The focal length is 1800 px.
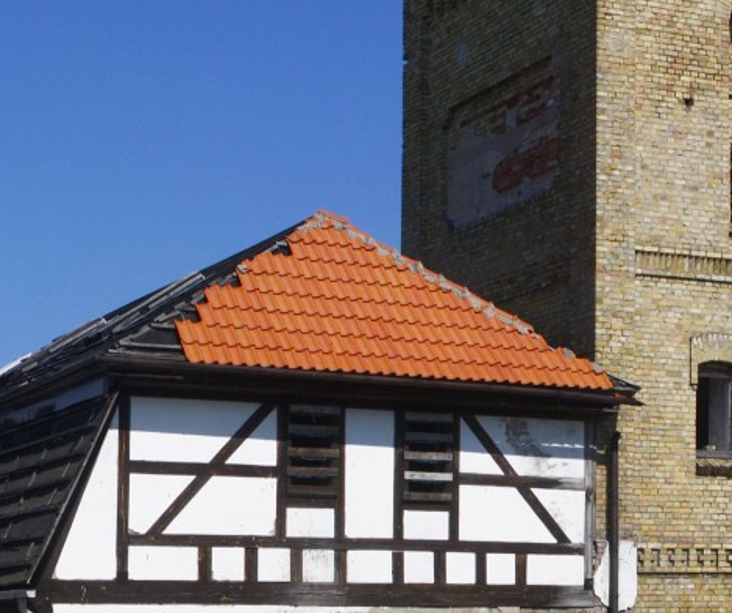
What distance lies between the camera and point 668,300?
928 inches

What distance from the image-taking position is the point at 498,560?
833 inches

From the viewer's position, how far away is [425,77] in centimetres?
2834

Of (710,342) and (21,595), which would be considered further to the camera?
(710,342)

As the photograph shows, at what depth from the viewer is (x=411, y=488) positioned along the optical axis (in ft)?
68.3

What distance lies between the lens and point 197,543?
63.5 ft

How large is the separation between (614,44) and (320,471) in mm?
7330

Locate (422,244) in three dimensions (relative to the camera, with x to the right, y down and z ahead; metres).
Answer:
(0.88, -0.98, 28.24)

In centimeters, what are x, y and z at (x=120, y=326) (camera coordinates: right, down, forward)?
(-292, 24, 2145)

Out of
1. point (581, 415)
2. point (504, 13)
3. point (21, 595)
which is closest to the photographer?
point (21, 595)

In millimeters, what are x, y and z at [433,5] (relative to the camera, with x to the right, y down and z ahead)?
(1057, -4742, 28215)

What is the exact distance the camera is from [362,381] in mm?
20188

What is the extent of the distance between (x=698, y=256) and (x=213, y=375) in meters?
7.66

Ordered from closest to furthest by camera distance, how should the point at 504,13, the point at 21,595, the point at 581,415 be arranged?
the point at 21,595 < the point at 581,415 < the point at 504,13

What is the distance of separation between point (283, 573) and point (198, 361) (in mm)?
2591

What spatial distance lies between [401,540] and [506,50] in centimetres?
852

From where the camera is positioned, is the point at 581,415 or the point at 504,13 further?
the point at 504,13

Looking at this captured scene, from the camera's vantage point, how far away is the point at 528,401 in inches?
846

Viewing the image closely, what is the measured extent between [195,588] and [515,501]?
4.23 metres

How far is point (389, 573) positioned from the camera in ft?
67.2

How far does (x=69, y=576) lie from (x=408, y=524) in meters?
4.11

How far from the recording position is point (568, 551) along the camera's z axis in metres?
21.7
